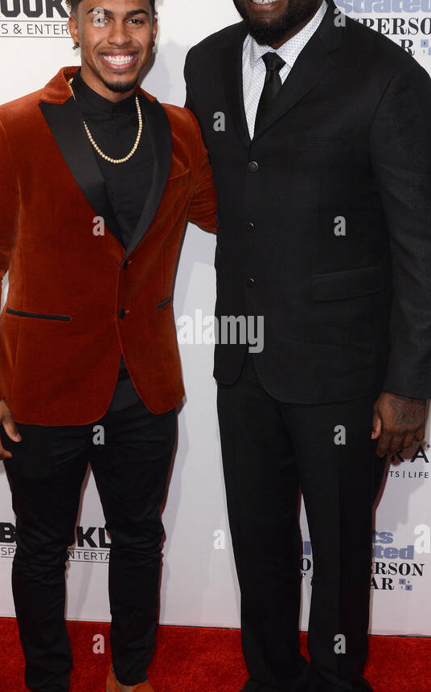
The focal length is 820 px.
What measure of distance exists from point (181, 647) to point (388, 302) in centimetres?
148

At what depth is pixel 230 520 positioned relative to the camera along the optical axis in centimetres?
243

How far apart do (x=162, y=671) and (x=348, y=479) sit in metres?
1.05

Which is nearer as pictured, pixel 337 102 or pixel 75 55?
pixel 337 102

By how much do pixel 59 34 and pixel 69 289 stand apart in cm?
96

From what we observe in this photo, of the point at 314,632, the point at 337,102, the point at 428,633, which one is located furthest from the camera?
the point at 428,633

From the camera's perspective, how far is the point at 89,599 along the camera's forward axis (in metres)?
3.02

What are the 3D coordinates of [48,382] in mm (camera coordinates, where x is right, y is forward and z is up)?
(-426, 2095, -93)

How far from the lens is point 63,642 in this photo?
7.65 feet

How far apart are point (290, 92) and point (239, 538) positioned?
1.26m

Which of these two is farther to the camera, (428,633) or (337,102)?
(428,633)

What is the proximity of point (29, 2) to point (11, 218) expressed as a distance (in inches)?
36.0

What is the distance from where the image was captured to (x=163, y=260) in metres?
2.21

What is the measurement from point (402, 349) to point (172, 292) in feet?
2.23

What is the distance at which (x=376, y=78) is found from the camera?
6.51ft

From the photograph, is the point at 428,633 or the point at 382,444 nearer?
the point at 382,444

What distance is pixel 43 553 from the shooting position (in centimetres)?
224

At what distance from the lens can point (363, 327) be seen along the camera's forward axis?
2.12 m

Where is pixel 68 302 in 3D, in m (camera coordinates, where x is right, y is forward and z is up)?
(-0.37, 2.07, 0.11)

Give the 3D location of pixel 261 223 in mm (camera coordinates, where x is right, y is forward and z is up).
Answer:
(117, 2083, 309)

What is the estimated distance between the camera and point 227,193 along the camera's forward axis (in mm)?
2166

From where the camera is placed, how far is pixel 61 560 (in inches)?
89.8

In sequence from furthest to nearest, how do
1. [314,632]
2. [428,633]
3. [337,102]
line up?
[428,633]
[314,632]
[337,102]
